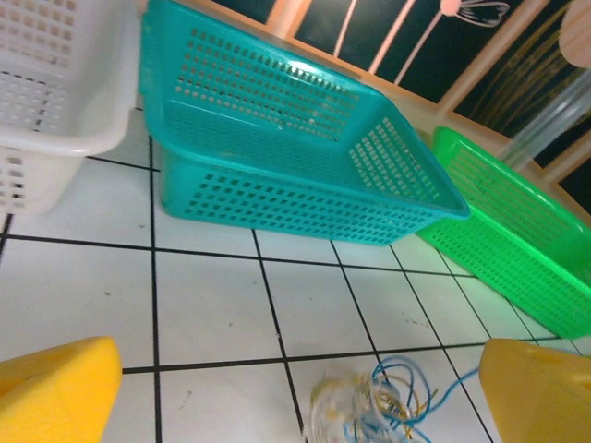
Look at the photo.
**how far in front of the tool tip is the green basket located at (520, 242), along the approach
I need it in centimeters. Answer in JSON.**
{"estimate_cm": 31.9}

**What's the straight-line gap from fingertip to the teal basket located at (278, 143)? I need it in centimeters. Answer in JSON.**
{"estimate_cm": 44.0}

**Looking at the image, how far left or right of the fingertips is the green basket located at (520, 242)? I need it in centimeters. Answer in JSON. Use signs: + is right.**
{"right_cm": 27.4}

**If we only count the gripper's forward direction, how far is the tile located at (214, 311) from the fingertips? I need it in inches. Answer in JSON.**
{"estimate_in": 6.3}

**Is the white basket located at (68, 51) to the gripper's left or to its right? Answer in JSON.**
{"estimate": "left"}

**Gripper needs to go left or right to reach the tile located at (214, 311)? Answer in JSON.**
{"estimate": "left"}

